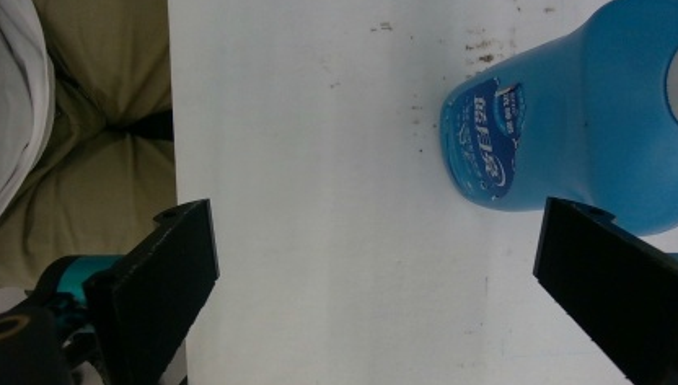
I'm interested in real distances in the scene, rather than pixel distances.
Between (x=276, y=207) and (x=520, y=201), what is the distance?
16.4 cm

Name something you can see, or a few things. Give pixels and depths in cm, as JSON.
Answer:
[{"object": "bottle", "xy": [581, 118], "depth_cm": 12.1}]

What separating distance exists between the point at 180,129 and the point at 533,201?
0.237m

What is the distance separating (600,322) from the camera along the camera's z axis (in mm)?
78

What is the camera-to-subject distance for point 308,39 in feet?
0.859

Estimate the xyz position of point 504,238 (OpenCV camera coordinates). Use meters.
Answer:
(0.127, 0.036, 0.273)

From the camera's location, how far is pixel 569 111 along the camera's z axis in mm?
127

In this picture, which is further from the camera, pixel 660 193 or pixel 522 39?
pixel 522 39

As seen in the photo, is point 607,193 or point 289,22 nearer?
point 607,193

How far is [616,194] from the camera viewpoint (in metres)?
0.119

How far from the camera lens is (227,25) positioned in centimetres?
26.0

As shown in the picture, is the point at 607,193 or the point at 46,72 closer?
the point at 607,193

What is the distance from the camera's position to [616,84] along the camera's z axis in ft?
0.361

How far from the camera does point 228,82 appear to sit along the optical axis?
26.1cm

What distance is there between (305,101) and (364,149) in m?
0.056

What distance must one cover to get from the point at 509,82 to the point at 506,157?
0.037 metres

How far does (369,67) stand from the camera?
0.867ft

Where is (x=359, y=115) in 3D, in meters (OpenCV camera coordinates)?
(0.015, -0.058, 0.265)
